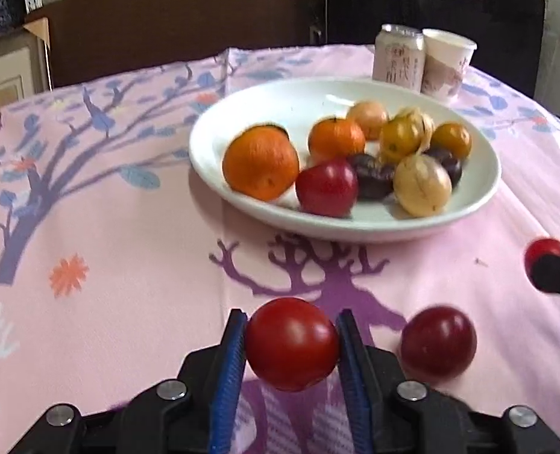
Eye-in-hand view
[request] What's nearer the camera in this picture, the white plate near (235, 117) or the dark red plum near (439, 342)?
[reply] The dark red plum
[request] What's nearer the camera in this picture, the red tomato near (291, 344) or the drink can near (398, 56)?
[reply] The red tomato
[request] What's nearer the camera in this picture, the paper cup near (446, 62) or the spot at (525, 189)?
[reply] The spot at (525, 189)
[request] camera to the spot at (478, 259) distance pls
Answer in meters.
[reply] Around 0.228 meters
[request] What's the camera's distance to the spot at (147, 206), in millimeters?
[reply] Around 268 millimeters
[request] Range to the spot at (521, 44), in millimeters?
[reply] Around 1122 millimeters
